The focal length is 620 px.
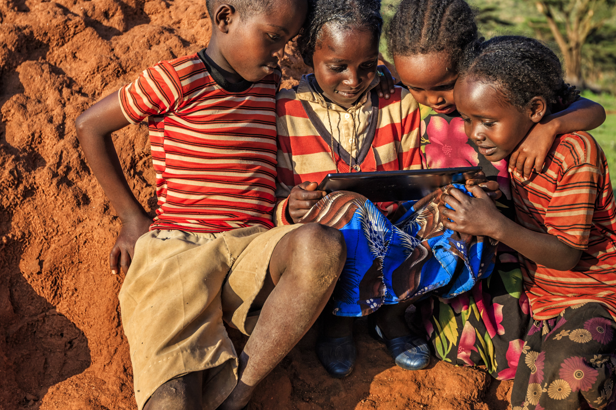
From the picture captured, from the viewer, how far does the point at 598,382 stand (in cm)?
205

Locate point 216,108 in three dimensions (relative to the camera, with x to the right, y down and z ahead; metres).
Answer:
(-0.33, -0.35, 2.29)

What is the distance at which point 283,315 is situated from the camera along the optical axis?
6.21ft

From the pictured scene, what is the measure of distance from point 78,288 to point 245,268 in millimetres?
691

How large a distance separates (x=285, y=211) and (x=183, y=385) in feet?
2.37

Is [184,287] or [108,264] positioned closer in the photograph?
[184,287]

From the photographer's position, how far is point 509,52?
7.17 feet

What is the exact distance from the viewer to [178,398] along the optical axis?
1802 millimetres

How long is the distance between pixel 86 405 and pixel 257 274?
0.71m

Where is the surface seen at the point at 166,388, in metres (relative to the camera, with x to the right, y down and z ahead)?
(-0.39, 0.51, 1.81)

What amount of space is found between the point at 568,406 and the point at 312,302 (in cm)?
95

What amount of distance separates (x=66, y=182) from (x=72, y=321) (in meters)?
0.52

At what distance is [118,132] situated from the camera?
2.56 m

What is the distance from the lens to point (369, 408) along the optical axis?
2.19m

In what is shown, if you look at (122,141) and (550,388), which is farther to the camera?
(122,141)

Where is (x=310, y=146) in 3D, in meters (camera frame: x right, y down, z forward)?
(0.01, -0.24, 2.48)

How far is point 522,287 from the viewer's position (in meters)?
2.44

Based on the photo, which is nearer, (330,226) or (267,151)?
(330,226)

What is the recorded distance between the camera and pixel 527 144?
2201 millimetres

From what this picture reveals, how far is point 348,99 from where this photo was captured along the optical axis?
95.3 inches

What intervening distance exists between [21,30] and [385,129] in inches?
61.8
